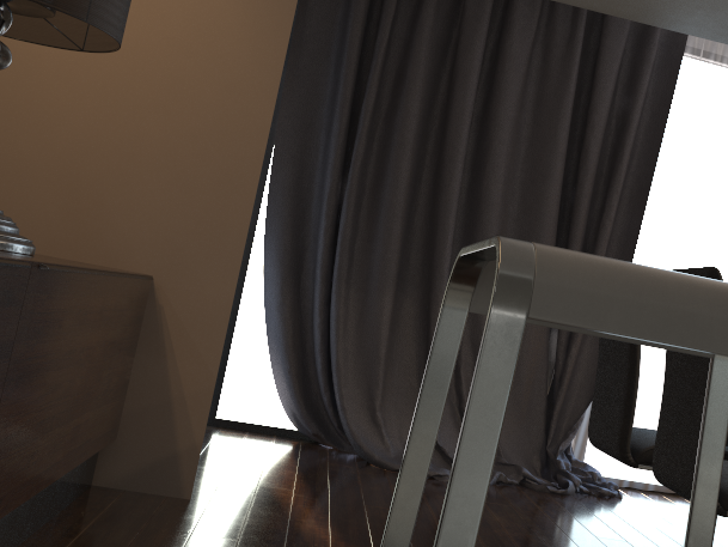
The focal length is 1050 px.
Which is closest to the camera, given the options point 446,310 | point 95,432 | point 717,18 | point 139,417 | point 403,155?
point 717,18

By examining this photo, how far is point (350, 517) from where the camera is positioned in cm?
369

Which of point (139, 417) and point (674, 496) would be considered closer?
point (139, 417)

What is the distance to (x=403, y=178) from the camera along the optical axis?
5.17 meters

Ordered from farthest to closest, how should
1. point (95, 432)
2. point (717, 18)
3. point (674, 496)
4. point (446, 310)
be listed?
point (674, 496)
point (95, 432)
point (446, 310)
point (717, 18)

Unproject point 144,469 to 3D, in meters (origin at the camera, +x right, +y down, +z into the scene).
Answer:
(-0.69, 0.63, 3.57)

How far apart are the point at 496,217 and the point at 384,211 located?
584 millimetres

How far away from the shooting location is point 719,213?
224 inches

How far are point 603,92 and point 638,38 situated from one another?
400 mm

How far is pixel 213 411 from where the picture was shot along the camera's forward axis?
539cm

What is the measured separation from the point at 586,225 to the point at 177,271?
2566 millimetres

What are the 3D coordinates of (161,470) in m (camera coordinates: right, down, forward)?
(-0.64, 0.63, 3.58)

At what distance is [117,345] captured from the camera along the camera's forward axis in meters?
3.23

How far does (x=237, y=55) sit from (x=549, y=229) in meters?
2.27

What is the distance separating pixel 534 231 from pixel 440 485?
143 cm

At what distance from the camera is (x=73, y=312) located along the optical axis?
2582mm

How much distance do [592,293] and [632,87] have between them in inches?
192

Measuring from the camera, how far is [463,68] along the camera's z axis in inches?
206

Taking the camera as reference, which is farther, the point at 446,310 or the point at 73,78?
the point at 73,78

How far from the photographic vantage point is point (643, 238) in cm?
563

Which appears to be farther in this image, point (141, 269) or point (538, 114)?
point (538, 114)

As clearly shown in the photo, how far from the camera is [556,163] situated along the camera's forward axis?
210 inches

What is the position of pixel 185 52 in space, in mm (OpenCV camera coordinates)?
(-579, -734, 3608)
